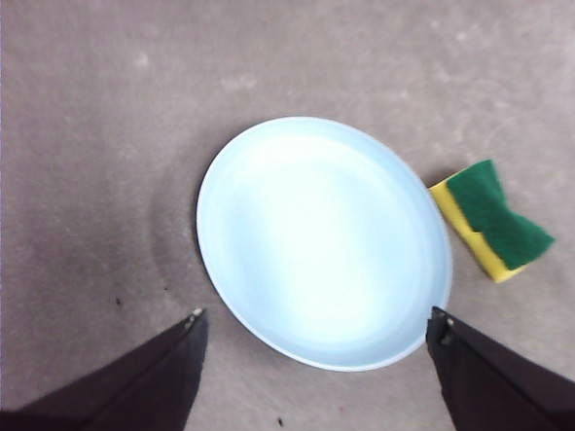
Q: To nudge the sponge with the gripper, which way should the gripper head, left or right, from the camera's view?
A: Right
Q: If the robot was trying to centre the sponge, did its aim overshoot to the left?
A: Yes
